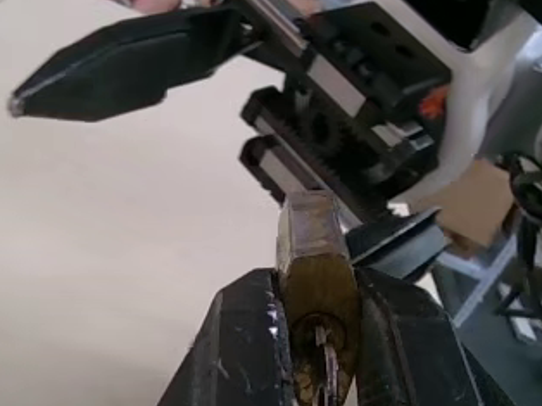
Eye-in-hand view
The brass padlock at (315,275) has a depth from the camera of 9.3 centimetres.
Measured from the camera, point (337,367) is 9.0 centimetres away.
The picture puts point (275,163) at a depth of 21.2 centimetres.
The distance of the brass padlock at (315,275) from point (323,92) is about 10.6 centimetres.
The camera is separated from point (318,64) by 18.5 centimetres.
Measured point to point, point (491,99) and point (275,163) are 6.6 centimetres apart.
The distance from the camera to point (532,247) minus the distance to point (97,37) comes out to 17.7 centimetres.
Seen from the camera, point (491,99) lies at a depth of 20.1 centimetres.
